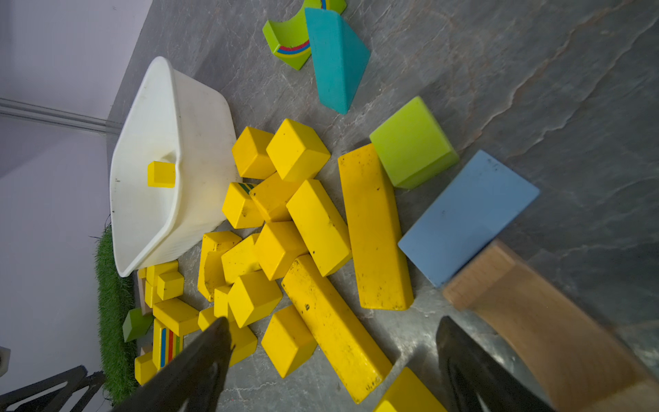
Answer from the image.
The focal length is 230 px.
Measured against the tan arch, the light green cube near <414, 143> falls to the left in the image.
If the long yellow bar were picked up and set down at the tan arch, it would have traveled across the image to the right.
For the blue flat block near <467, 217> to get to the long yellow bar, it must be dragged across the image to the left.
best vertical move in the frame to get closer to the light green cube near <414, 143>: up
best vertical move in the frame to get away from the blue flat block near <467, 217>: down
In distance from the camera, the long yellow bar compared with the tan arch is farther.
